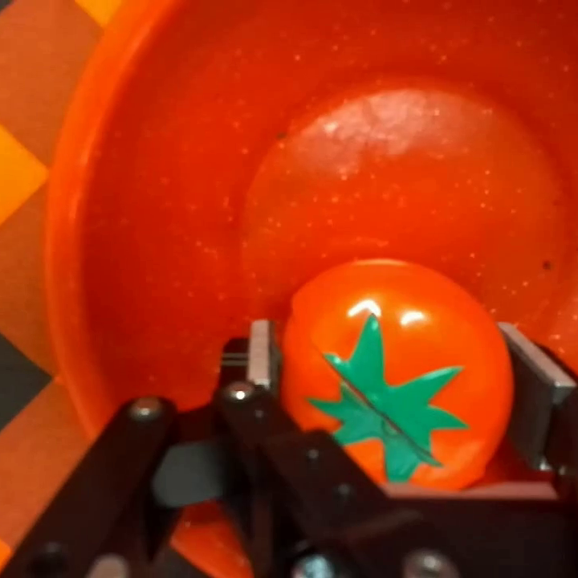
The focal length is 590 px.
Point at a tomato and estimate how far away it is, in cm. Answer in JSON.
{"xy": [395, 309], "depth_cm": 14.1}
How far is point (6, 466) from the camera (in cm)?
16.2
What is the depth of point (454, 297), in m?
0.145
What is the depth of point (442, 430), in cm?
13.8
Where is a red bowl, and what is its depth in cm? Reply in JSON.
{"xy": [171, 177], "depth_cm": 14.5}
